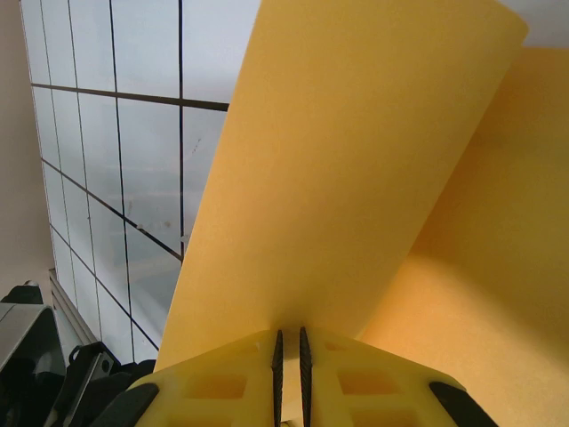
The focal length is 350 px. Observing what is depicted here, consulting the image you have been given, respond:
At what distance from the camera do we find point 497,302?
0.099 metres

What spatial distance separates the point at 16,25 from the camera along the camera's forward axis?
0.467 meters

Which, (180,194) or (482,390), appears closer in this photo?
(482,390)

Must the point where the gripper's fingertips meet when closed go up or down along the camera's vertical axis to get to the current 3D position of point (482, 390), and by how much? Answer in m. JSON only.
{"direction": "down", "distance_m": 0.019}

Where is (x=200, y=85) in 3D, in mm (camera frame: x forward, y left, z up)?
(186, 44, 70)

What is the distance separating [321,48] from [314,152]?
0.073 feet

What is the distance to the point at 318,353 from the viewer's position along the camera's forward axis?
0.242ft

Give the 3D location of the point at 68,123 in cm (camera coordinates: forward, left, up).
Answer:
(37.4, 23.1, 10.1)

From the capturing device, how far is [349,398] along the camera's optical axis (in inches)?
2.32

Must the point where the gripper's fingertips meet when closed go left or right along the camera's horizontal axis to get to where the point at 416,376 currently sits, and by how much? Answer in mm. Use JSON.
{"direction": "right", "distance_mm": 22}

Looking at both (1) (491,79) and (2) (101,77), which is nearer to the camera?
(1) (491,79)

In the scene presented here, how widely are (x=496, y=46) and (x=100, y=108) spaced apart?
30.8cm

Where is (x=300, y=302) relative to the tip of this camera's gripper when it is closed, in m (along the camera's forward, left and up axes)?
(0.002, -0.002, 0.011)

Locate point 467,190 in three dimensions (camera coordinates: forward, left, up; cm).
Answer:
(10.0, -5.2, 0.8)

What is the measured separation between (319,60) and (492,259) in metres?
0.072

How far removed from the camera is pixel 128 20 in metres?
0.234

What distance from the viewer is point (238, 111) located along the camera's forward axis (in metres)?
0.082

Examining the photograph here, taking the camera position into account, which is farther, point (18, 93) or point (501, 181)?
point (18, 93)

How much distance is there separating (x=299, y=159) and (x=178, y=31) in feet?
0.508

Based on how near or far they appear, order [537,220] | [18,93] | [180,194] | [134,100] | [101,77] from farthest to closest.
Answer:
[18,93] > [101,77] > [134,100] > [180,194] > [537,220]

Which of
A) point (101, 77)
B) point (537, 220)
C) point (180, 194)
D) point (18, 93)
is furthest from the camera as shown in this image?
point (18, 93)

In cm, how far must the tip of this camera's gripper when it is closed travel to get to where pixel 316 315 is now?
1.1

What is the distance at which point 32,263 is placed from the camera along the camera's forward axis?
22.49 inches

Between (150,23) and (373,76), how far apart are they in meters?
0.192

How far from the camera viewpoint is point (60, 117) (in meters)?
0.394

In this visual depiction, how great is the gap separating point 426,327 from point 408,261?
23 millimetres

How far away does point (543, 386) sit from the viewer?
0.309 ft
